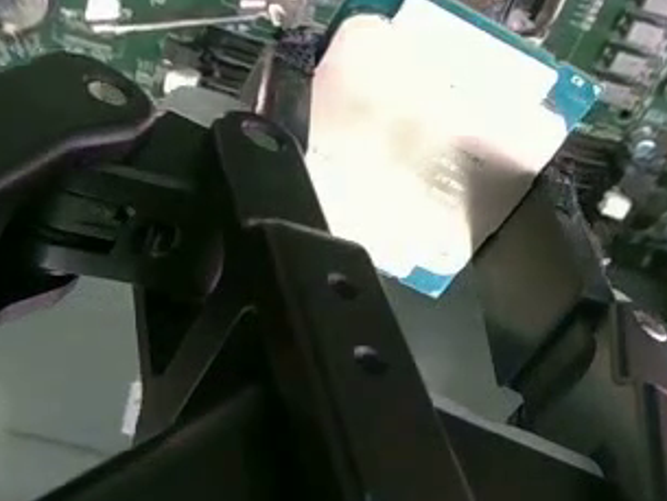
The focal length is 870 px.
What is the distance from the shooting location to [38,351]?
0.213 metres

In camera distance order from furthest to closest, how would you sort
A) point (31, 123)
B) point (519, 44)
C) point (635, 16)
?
point (635, 16) > point (519, 44) > point (31, 123)

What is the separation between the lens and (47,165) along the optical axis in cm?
9.1

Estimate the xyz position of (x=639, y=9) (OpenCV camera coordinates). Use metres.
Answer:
(0.091, -0.072, 0.252)

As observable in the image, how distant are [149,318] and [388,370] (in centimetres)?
4.3

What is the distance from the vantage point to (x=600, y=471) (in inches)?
3.75

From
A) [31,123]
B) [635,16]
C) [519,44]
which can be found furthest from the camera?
[635,16]

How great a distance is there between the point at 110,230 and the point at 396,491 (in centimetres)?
5.4

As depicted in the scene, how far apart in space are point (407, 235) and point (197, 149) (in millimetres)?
56

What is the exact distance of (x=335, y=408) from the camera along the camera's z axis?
0.072 meters

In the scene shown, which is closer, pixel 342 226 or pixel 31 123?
pixel 31 123

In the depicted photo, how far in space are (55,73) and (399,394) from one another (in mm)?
58

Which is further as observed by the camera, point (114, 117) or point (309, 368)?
point (114, 117)

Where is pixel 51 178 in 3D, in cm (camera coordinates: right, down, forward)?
(-3.1, -0.8, 9.5)

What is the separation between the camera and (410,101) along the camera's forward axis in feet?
0.466

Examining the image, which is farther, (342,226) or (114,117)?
(342,226)

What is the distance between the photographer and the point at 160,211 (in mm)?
106

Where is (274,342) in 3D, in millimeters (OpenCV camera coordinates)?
(-6, 9, 83)

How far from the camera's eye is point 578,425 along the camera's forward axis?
0.110 metres

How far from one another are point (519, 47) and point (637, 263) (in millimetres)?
195

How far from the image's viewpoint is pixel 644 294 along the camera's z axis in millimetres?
307

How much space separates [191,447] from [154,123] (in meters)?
0.053

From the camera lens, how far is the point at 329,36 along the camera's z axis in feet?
0.456
